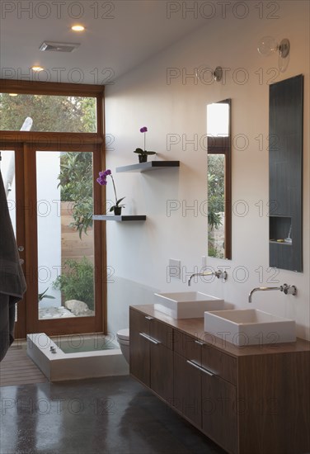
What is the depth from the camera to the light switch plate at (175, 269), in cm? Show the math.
Opposite edges: (174, 259), (174, 278)
Physical size across the view ≈ 15.6 cm
Size in the image = 278 - 259 = 19 px
Focal length ≈ 620 px
Depth = focal length × physical size / size in the image = 620 × 15.6 / 19 = 509.1 cm
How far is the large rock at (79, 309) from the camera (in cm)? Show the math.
Opposite edges: (64, 305), (94, 312)
Physical size across the view ≈ 34.3 cm
Size in the image = √((94 - 64)² + (312 - 305)²) = 31 px
Depth = focal length × physical size / size in the image = 620 × 34.3 / 31 = 686.0 cm
